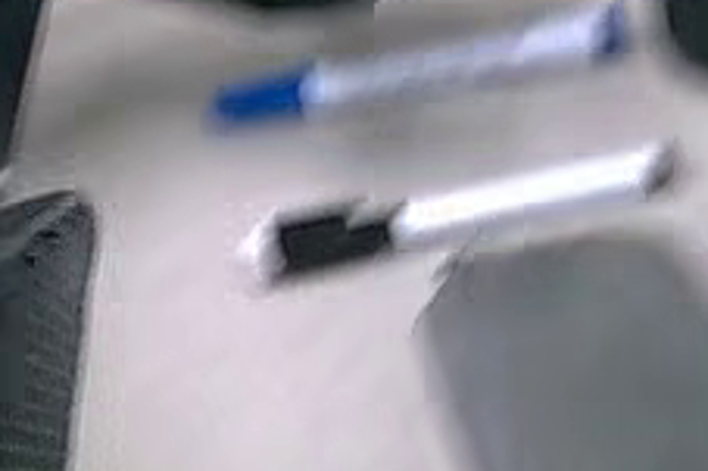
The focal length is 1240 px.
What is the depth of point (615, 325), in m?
0.26
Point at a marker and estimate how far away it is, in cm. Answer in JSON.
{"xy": [569, 42], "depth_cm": 37.0}
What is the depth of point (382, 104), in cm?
38.8
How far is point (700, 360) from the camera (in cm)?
24.8
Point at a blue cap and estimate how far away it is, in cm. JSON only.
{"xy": [272, 98], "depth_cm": 39.5}
